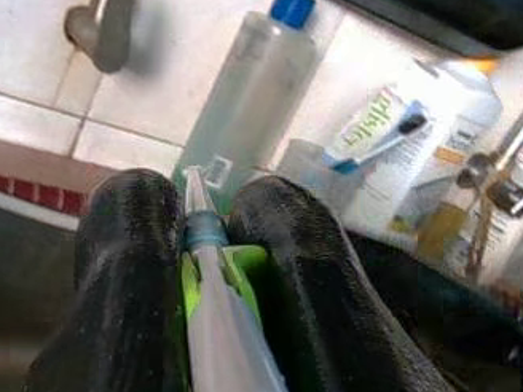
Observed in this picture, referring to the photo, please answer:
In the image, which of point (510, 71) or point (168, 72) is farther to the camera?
point (510, 71)

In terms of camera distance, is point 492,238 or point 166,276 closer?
point 166,276

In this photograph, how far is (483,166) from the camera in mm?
736

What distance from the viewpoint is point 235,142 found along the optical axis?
53.1cm

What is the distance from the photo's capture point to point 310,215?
0.086 meters

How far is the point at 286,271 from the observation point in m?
0.074

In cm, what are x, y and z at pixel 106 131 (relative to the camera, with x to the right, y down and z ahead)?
(-13.3, -5.5, 53.7)

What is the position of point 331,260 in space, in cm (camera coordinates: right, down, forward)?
(0.8, 0.7, 7.5)

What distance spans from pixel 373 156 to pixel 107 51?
0.849 ft

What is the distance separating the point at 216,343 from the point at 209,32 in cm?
50.5

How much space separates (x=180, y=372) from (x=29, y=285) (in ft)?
1.442

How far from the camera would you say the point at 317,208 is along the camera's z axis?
0.291ft

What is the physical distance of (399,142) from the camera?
2.028 ft

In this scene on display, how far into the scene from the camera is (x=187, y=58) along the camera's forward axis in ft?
1.781

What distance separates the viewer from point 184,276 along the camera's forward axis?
0.075 meters

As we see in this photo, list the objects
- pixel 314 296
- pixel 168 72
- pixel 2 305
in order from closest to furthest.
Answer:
pixel 314 296 < pixel 2 305 < pixel 168 72

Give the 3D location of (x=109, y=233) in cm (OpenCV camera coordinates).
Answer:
(-1.9, 0.5, 8.0)

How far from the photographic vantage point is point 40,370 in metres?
0.062

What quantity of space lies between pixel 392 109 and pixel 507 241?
0.844ft

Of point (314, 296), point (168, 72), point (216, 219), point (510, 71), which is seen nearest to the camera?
point (314, 296)

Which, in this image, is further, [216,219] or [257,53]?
[257,53]

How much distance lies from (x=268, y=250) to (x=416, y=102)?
53.0 centimetres
